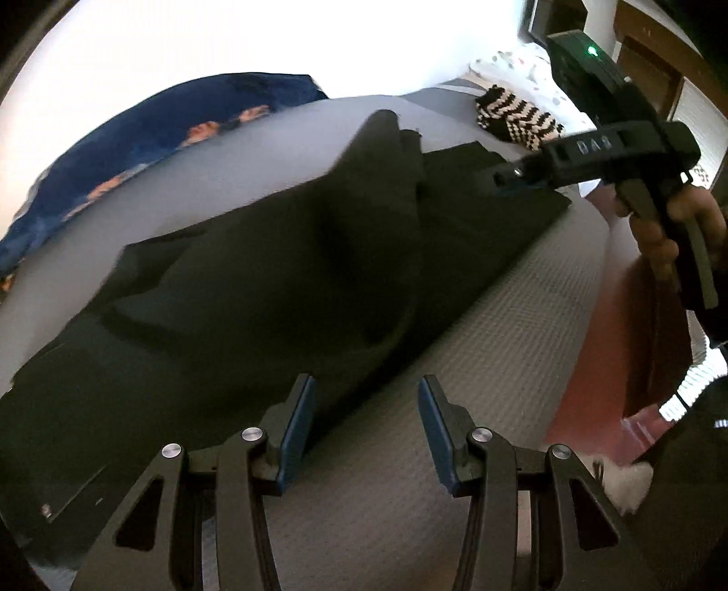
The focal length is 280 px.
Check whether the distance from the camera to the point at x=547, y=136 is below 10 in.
Nope.
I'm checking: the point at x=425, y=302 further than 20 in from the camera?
Nope.
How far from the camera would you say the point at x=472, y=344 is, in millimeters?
193
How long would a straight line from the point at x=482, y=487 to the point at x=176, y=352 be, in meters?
0.184
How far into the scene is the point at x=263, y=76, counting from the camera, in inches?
13.9
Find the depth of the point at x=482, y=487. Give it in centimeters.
5.5
